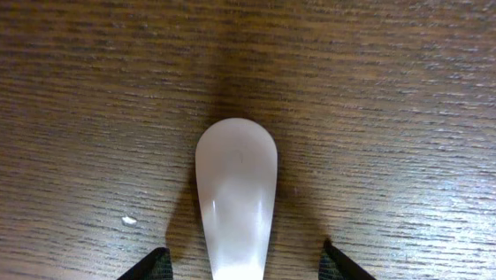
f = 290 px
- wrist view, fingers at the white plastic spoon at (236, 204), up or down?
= up
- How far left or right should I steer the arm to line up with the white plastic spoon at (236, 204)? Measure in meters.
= 0.002 to the left
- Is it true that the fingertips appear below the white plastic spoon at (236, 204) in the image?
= yes
